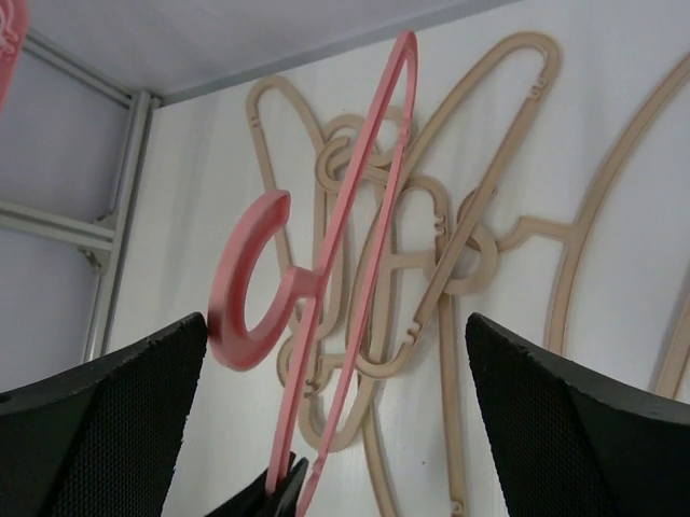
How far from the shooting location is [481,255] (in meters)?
0.438

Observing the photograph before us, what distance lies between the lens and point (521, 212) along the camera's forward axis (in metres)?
0.432

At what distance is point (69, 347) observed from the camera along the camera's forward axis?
723 millimetres

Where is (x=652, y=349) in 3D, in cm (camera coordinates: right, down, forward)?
(26.2, 7.5, 35.6)

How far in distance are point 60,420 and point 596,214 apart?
1.431 ft

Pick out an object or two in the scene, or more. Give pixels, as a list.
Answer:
- pink hanger [352,185]

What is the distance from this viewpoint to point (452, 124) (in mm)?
491

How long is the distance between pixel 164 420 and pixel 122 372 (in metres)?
0.028

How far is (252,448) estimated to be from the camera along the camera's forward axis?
53.1 cm

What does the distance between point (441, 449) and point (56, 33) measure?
0.829 meters

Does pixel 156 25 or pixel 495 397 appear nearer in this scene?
pixel 495 397

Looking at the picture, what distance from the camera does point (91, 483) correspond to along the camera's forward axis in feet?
0.263

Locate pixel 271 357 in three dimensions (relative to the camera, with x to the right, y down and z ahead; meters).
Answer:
(-0.095, 0.123, 0.546)

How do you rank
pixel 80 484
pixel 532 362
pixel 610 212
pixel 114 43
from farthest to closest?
1. pixel 114 43
2. pixel 610 212
3. pixel 532 362
4. pixel 80 484

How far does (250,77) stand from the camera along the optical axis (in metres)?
0.694

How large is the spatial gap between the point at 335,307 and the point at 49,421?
0.435 metres

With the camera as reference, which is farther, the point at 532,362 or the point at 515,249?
the point at 515,249

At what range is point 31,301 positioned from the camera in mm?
672
